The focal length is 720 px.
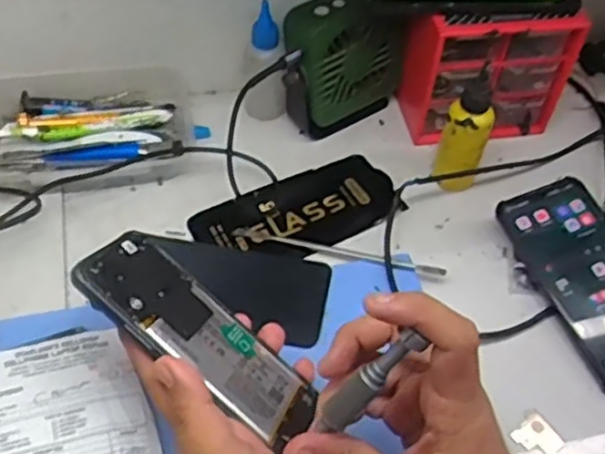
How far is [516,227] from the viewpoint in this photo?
1.801 ft

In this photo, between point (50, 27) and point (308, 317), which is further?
point (50, 27)

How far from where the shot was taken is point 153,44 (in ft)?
1.98

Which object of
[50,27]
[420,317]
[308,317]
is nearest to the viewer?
[420,317]

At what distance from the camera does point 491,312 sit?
20.97 inches

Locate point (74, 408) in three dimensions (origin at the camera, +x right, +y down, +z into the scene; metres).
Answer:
(-0.139, 0.111, 0.443)

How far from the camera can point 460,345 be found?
1.072 ft

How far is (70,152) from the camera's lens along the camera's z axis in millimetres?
561

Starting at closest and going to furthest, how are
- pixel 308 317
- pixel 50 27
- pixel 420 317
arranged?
pixel 420 317 < pixel 308 317 < pixel 50 27

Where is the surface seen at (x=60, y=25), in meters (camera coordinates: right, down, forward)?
(-0.188, -0.156, 0.564)

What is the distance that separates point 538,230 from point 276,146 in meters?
0.23

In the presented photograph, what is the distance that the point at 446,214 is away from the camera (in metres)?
0.57

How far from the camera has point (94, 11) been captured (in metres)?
0.56

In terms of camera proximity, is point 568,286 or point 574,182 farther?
point 574,182

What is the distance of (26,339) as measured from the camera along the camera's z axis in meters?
0.48

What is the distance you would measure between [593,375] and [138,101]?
0.42 meters

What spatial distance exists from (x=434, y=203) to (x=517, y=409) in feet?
0.57

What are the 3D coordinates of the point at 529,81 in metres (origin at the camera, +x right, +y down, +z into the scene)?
(0.200, -0.128, 0.624)

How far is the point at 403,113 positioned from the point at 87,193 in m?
0.28

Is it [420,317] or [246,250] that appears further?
[246,250]

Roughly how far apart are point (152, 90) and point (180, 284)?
0.25 metres

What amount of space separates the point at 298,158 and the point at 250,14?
0.13 metres

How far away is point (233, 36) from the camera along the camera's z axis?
0.62 metres
